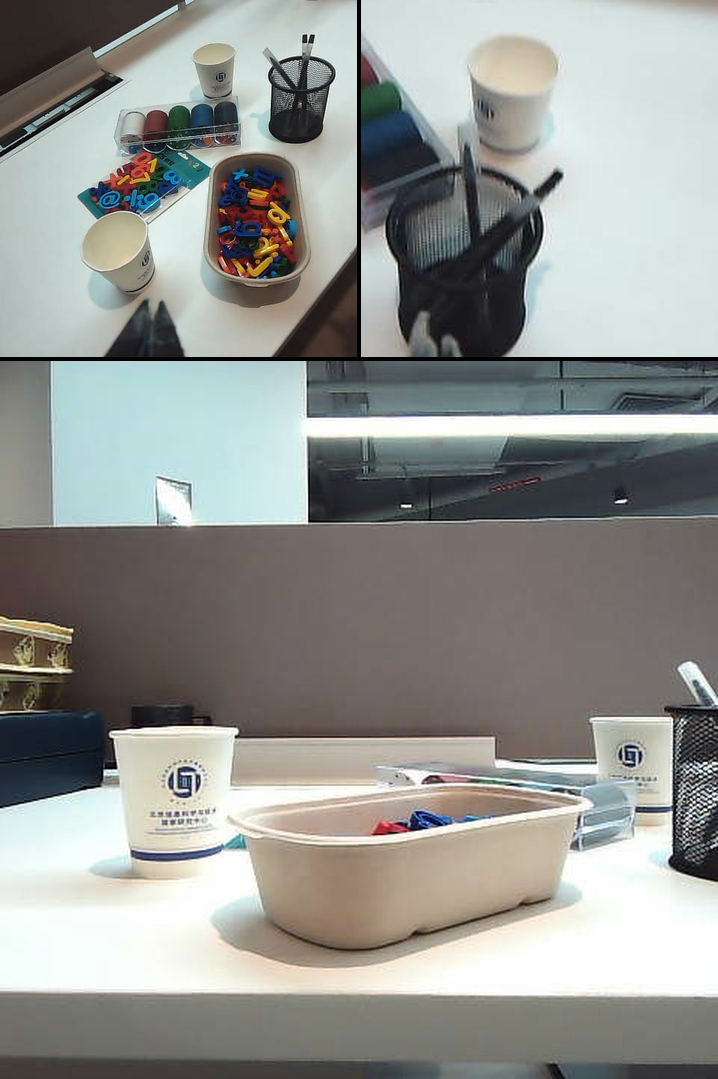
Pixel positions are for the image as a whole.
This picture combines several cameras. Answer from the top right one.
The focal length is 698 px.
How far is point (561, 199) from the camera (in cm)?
54.7
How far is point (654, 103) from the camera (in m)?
0.638
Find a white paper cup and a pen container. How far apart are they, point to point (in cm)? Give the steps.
White paper cup: pixel (511, 91), depth: about 54.3 cm
Pen container: pixel (463, 264), depth: about 42.2 cm
Offset across the image: about 10.8 cm
Depth offset = 54.3 - 42.2 = 12.1 cm
Distance = sqrt(offset across the image^2 + depth offset^2) = sqrt(10.8^2 + 12.1^2) = 16.2 cm
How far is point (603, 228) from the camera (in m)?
0.528
